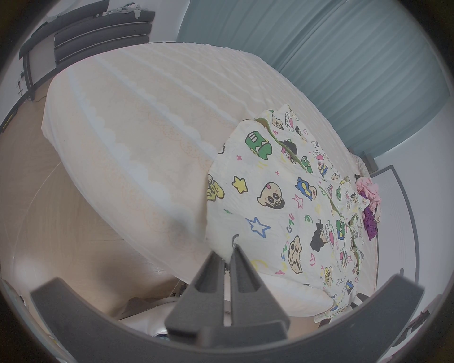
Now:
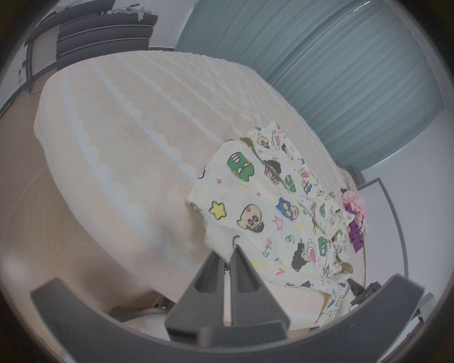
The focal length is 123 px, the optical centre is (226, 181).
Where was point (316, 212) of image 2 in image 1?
[333, 195]
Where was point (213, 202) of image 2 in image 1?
[235, 177]
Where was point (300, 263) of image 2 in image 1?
[318, 244]
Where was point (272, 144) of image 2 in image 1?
[286, 126]
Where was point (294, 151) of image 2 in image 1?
[308, 134]
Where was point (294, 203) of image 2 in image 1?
[312, 183]
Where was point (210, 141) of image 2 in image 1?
[226, 121]
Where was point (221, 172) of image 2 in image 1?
[240, 150]
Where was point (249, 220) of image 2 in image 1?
[269, 198]
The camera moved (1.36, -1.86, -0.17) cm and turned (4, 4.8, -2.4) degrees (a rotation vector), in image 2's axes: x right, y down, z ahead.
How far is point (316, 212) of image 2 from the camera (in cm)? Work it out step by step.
Match in image 1: (333, 195)
Lens distortion: too large to triangulate
Depth by eye ≈ 29.2 cm
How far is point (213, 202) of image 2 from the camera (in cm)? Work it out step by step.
Match in image 1: (235, 177)
Lens distortion: small
Without the rotation = (235, 177) rotated by (-4, -4.8, 2.4) degrees = (225, 186)
Shift in y = 186 − 202 = -16 px
Pixels from centre = 186 − 181 = 5 px
Depth = (focal length × move down − pixels from centre × move ahead) / shift = (123 × (-1.86) − 5 × (-0.17)) / (-16) = (-228.78 − (-0.85)) / (-16) = -227.93 / (-16) = 14.2 cm
